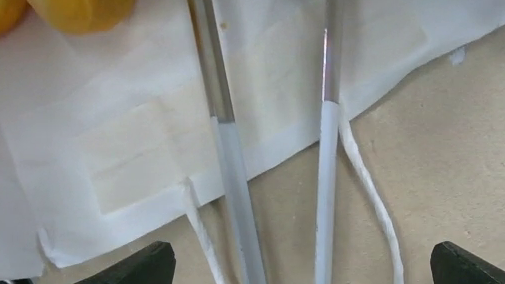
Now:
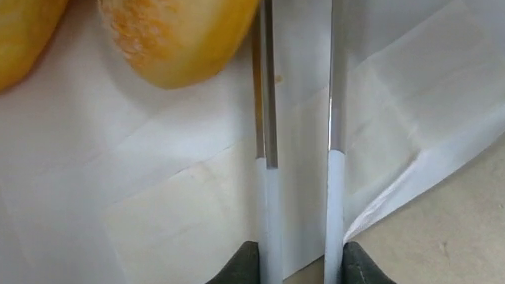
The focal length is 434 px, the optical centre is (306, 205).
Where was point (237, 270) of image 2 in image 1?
on the gripper
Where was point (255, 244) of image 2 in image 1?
on the gripper
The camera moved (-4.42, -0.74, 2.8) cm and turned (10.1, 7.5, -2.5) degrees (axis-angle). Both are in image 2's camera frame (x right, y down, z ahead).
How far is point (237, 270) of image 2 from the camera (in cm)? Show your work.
Same point in image 1: it moves with the camera, so can't triangulate
Depth ≈ 11.4 cm
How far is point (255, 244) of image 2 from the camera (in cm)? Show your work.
Same point in image 1: it moves with the camera, so can't triangulate
Depth ≈ 14.0 cm
